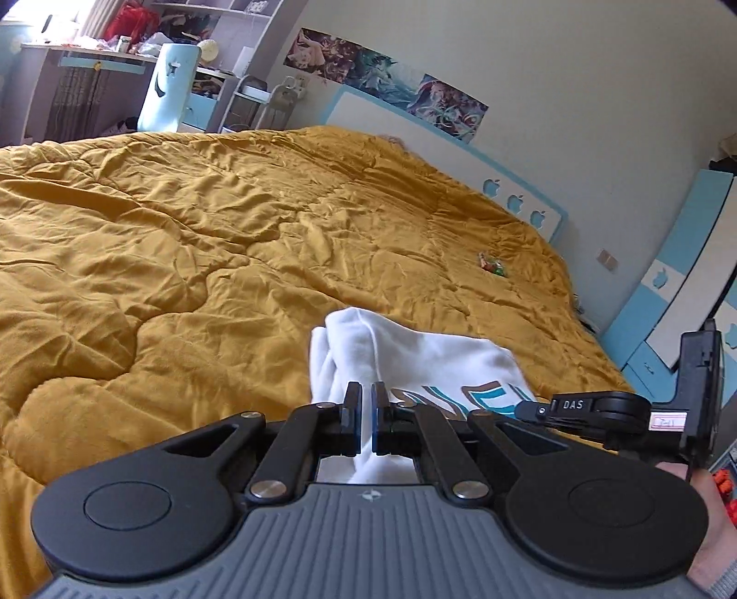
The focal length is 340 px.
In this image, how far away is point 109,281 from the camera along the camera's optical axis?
221mm

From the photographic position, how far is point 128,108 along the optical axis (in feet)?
5.564

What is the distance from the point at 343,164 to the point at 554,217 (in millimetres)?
1304

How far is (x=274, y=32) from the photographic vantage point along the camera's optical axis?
1.456 m

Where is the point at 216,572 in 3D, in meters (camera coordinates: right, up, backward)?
(-0.024, -0.041, -0.038)

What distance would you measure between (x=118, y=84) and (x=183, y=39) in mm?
592

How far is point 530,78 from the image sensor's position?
1539 mm

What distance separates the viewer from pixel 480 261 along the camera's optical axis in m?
1.221

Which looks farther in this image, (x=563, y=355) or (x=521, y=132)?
(x=521, y=132)

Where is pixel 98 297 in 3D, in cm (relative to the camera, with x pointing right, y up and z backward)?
(-19.6, 0.8, -19.2)

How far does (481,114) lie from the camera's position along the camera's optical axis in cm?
169.2

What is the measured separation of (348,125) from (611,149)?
1.647m

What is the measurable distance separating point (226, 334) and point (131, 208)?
0.263 meters

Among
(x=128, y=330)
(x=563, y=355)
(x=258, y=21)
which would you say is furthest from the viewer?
(x=258, y=21)

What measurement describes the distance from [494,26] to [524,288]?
1.611 metres

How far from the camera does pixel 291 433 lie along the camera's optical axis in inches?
3.29

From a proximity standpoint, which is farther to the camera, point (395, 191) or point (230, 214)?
point (395, 191)

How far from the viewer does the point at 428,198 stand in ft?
4.961

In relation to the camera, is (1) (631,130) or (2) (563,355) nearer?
(2) (563,355)

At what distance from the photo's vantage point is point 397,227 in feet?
3.211

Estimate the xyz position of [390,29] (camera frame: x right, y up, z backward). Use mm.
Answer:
(118, 1637, -1533)

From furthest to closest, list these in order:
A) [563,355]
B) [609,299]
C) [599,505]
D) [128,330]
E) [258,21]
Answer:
[609,299], [258,21], [563,355], [128,330], [599,505]

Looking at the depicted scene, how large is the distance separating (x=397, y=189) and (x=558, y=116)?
3.907 feet
